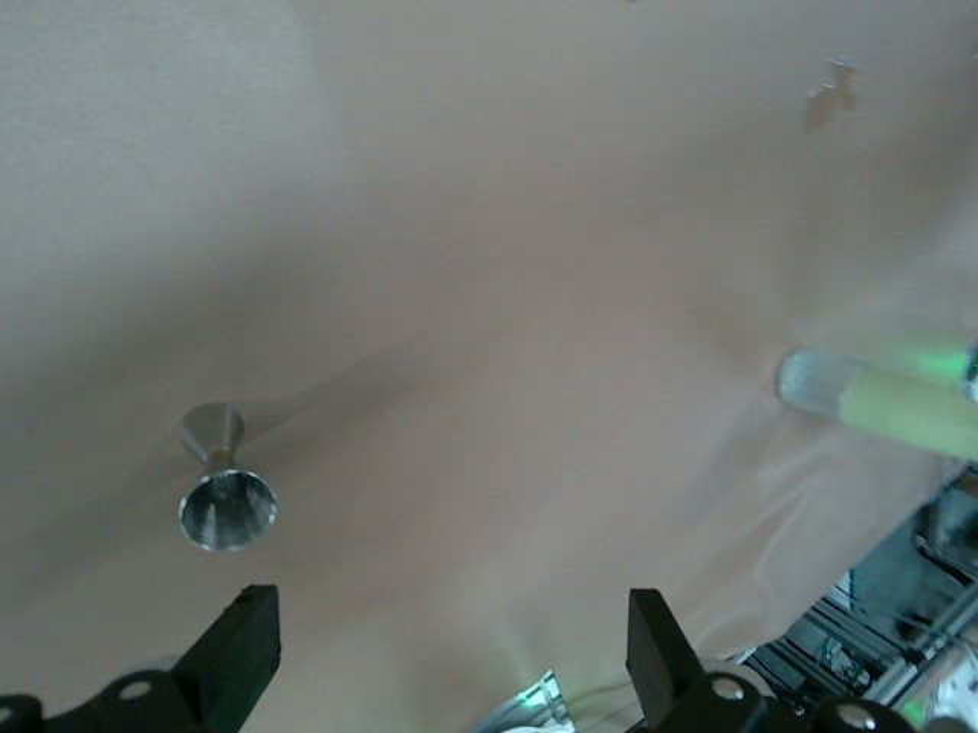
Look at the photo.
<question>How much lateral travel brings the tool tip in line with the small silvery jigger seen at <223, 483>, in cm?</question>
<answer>Left: 14.8 cm.</answer>
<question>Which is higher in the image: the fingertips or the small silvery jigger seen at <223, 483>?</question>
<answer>The small silvery jigger seen at <223, 483>.</answer>
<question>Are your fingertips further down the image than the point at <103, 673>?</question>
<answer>No.</answer>
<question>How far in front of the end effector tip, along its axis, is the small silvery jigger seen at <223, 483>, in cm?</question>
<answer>17.9 cm.</answer>
